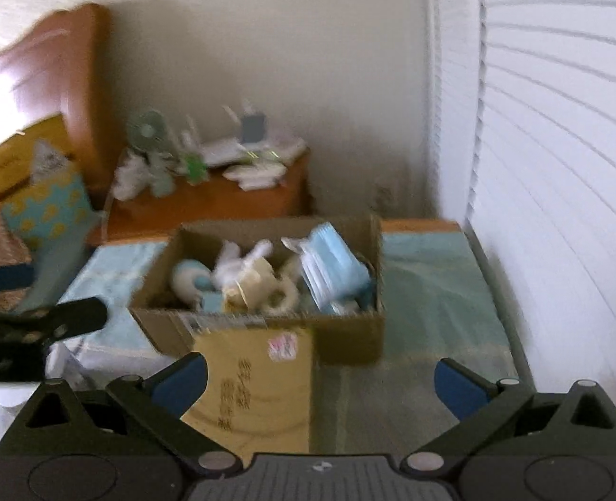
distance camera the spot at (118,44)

The spot at (118,44) lies at roughly 800 mm from the camera.

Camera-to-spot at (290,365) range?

The picture puts the spot at (290,365) at a depth of 231 mm.

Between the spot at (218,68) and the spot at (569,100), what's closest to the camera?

The nearer to the camera, of the spot at (218,68) and the spot at (569,100), is the spot at (569,100).

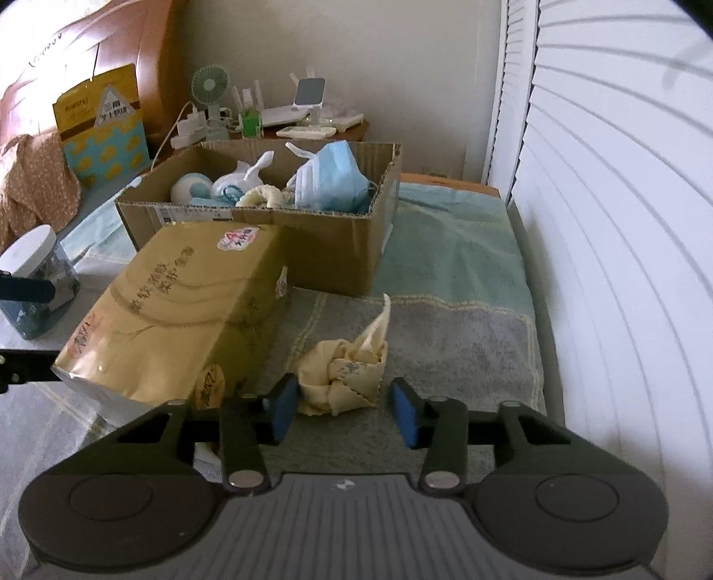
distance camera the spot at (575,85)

The spot at (575,85) lies at roughly 170 mm from the camera.

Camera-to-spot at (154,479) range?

The picture puts the spot at (154,479) at a depth of 50 mm.

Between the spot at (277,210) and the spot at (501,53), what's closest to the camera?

The nearer to the camera, of the spot at (277,210) and the spot at (501,53), is the spot at (277,210).

